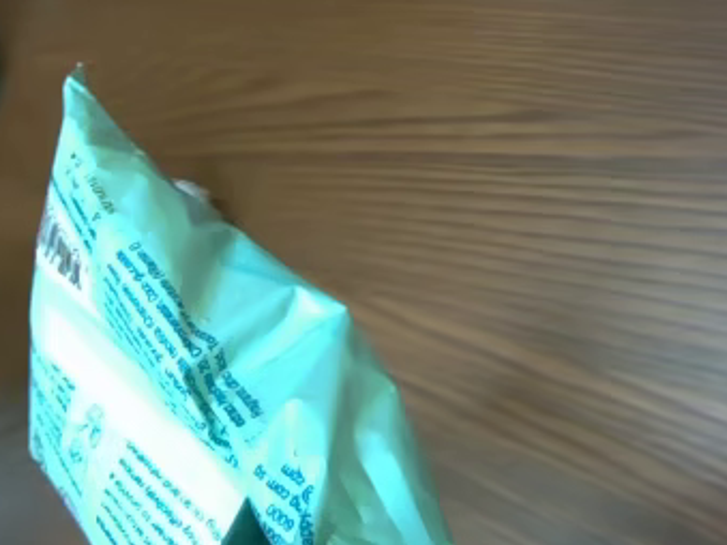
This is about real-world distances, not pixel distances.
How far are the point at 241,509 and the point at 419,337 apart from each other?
0.969ft

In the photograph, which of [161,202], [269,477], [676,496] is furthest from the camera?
[676,496]

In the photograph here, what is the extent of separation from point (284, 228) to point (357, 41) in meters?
0.127

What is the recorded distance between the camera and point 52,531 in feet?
1.507

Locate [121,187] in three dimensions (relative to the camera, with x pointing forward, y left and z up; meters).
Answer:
(0.106, 0.038, 0.013)

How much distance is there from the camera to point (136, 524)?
0.346ft

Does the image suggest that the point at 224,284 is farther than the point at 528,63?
No

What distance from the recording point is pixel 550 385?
0.338 m

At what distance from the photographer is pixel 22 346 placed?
1.688ft

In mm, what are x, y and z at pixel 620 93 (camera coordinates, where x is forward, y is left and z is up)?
(356, -129, 90)

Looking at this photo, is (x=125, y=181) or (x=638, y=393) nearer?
(x=125, y=181)

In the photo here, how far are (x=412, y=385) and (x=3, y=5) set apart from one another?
0.551 m

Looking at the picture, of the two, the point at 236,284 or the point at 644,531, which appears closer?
the point at 236,284

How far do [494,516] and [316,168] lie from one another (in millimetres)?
223

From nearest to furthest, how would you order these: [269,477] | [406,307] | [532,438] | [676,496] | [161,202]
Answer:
[269,477], [161,202], [676,496], [532,438], [406,307]

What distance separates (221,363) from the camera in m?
0.091

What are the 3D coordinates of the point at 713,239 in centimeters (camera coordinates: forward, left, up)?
(32.2, -15.8, 1.5)

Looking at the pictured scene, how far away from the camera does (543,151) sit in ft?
1.205

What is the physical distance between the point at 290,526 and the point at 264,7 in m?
0.463

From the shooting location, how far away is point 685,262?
32.4 cm

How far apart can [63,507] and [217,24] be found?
0.354 metres

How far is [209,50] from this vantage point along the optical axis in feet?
1.627

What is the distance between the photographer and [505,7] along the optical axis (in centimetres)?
39.7
